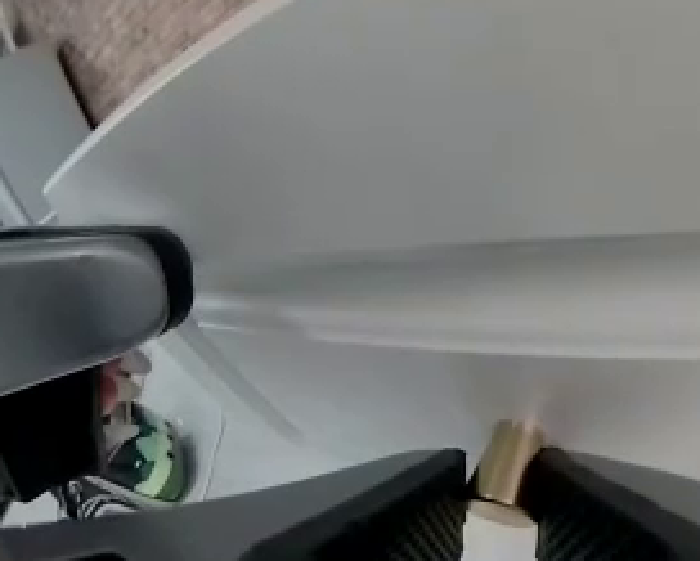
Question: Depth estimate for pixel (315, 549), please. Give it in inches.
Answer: 2.6

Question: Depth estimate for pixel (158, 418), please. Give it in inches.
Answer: 45.5

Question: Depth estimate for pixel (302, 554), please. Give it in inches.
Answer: 2.6

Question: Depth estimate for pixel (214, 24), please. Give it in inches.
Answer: 47.2

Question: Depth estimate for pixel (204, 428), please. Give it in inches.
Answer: 46.0

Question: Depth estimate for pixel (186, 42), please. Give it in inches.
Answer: 52.0

